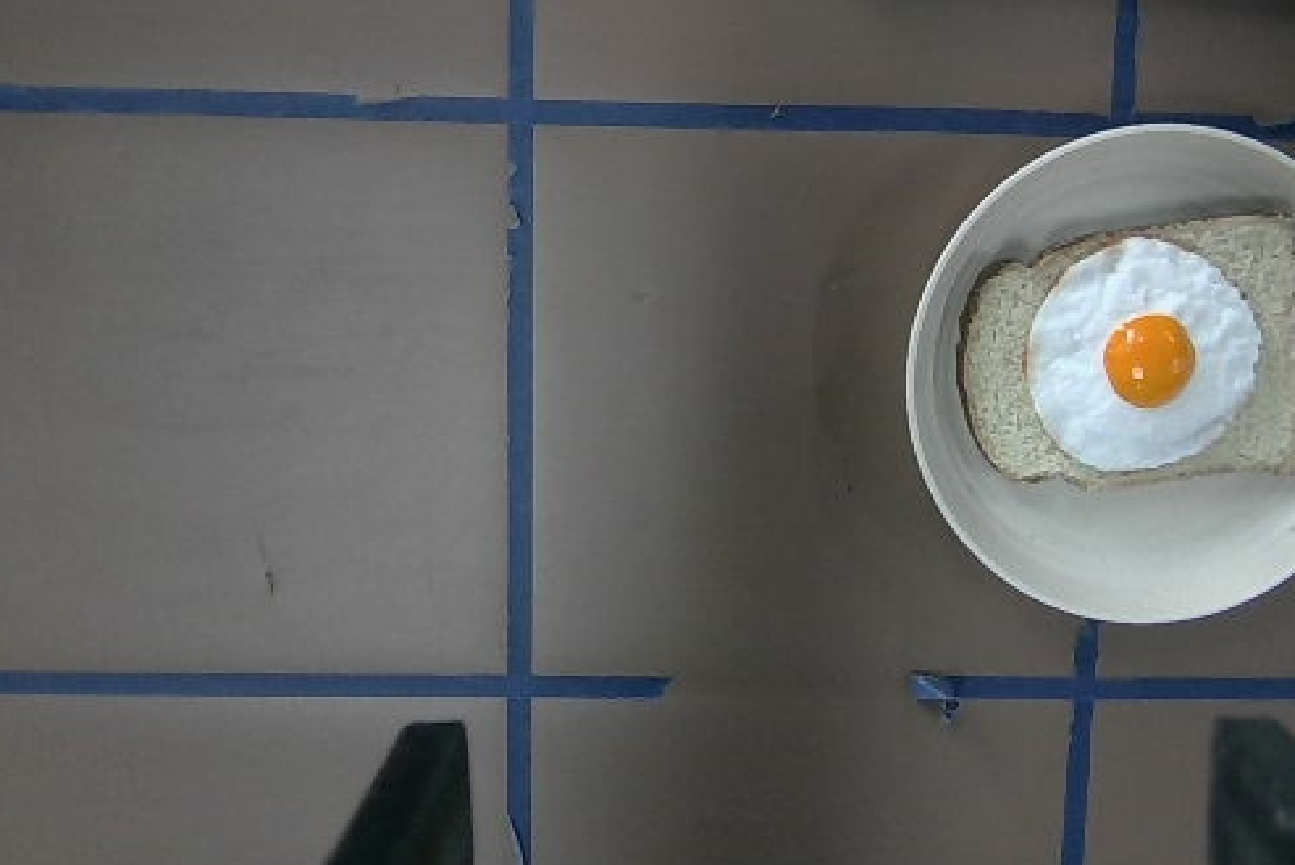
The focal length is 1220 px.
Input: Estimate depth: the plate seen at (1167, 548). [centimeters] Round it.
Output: ~51 centimeters
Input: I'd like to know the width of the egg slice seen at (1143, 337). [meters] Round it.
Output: ~0.09 meters
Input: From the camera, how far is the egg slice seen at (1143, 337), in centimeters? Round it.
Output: ~47 centimeters
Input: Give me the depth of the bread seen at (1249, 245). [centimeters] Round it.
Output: ~48 centimeters
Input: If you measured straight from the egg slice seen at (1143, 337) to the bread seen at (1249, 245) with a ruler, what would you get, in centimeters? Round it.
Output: ~6 centimeters
